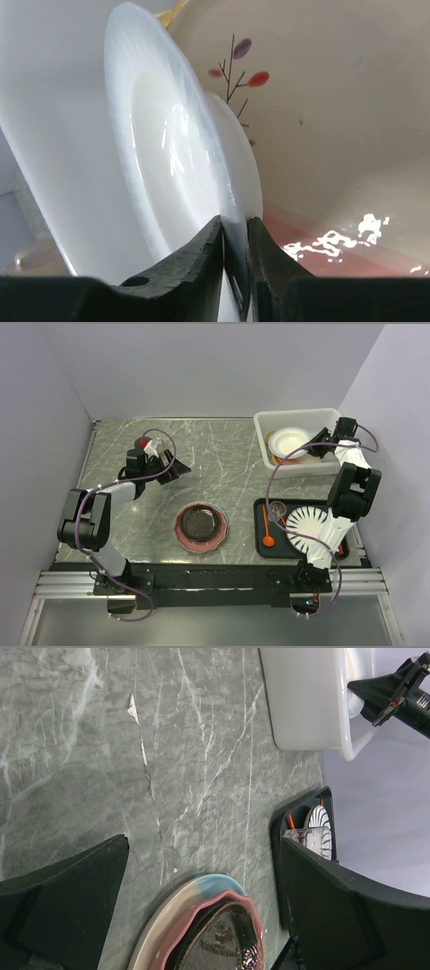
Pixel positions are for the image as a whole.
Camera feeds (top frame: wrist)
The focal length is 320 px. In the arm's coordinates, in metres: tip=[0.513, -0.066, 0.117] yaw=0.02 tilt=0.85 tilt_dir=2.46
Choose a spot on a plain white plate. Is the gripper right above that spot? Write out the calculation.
Plain white plate: at (169, 170)
Where the gripper would land: (301, 189)
Error right in the image ≈ -0.084 m
Error up in the image ≈ 0.002 m
Image right, in the arm's axes = (cos(yaw), sin(yaw)) = (cos(0.02), sin(0.02)) = (1.000, 0.020)
Image up, in the arm's axes = (-sin(yaw), cos(yaw)) = (-0.020, 1.000)
Move = error right × image right + error up × image up = -0.084 × (1.000, 0.020) + 0.002 × (-0.020, 1.000) = (-0.084, 0.000) m
Goal = tip + move = (0.513, -0.066) + (-0.084, 0.000) = (0.429, -0.066) m
Length of the move = √((-0.084)² + 0.000²) = 0.084 m
Lined up (within 0.02 m)? 0.084 ≥ 0.02, so no
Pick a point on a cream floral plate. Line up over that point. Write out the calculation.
Cream floral plate: at (371, 113)
Where the gripper would land: (301, 189)
Error right in the image ≈ 0.032 m
Error up in the image ≈ 0.046 m
Image right, in the arm's axes = (cos(yaw), sin(yaw)) = (cos(0.02), sin(0.02)) = (1.000, 0.020)
Image up, in the arm's axes = (-sin(yaw), cos(yaw)) = (-0.020, 1.000)
Move = error right × image right + error up × image up = 0.032 × (1.000, 0.020) + 0.046 × (-0.020, 1.000) = (0.031, 0.047) m
Goal = tip + move = (0.513, -0.066) + (0.031, 0.047) = (0.544, -0.019) m
Length of the move = √(0.031² + 0.047²) = 0.056 m
Lined up before the move (within 0.02 m)? 0.056 ≥ 0.02, so no
